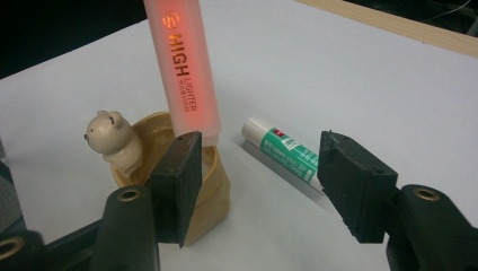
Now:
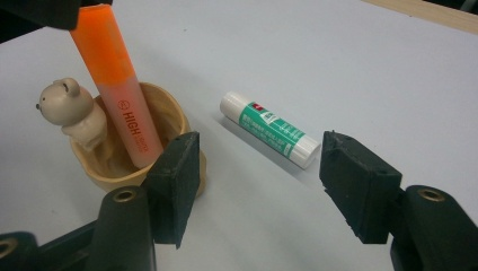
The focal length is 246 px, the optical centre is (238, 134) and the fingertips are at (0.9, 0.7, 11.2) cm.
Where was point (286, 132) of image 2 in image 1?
[307, 159]
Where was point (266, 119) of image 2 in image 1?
[287, 145]
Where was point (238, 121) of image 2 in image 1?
[260, 146]
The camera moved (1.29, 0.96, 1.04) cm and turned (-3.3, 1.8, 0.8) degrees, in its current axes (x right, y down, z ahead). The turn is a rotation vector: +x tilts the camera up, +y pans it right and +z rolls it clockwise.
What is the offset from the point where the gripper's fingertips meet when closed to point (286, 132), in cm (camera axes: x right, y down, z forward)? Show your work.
Match in image 1: (307, 159)
Lens distortion: small
With the camera's turn undone = (307, 159) rotated by (3.3, -1.8, -0.8) degrees = (299, 144)
Disparity in x = 299 − 286 = 13 px
Pixels from centre = 299 − 238 = 61 px
Depth = (focal length × move right − pixels from centre × move ahead) ÷ disparity = (246 × 1.29 − 61 × 1.04) ÷ 13 = (317.34 − 63.44) ÷ 13 = 253.9 ÷ 13 = 19.5 cm
Right of the camera = (x − centre x) × depth ÷ focal length = (286 − 238) × 19.5 ÷ 246 = 3.8 cm
Down from the camera = (y − centre y) × depth ÷ focal length = (132 − 134) × 19.5 ÷ 246 = -0.2 cm
Offset = (right, down, depth) − fingertips = (3.8, -0.2, 19.5) − (0.9, 0.7, 11.2) = (2.9, -0.9, 8.3) cm
Between the fingers? no
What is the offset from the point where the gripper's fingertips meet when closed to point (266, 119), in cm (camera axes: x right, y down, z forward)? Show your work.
Match in image 1: (287, 145)
Lens distortion: small
With the camera's turn undone = (287, 145) rotated by (3.3, -1.8, -0.8) degrees = (279, 130)
Disparity in x = 279 − 266 = 13 px
Pixels from centre = 279 − 238 = 41 px
Depth = (focal length × move right − pixels from centre × move ahead) ÷ disparity = (246 × 1.29 − 41 × 1.04) ÷ 13 = (317.34 − 42.64) ÷ 13 = 274.7 ÷ 13 = 21.1 cm
Right of the camera = (x − centre x) × depth ÷ focal length = (266 − 238) × 21.1 ÷ 246 = 2.4 cm
Down from the camera = (y − centre y) × depth ÷ focal length = (119 − 134) × 21.1 ÷ 246 = -1.3 cm
Offset = (right, down, depth) − fingertips = (2.4, -1.3, 21.1) − (0.9, 0.7, 11.2) = (1.5, -2.0, 9.9) cm
Between the fingers? no
